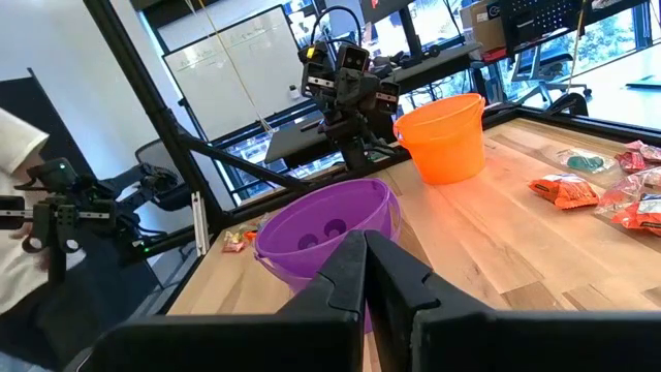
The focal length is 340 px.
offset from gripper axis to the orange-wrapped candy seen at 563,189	24.9 centimeters to the right, 8.2 centimeters down
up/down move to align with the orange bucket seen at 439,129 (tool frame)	4.2 centimeters down
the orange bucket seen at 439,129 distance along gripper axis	41.7 centimeters
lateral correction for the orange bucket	right
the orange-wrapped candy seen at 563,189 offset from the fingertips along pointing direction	26.6 centimeters
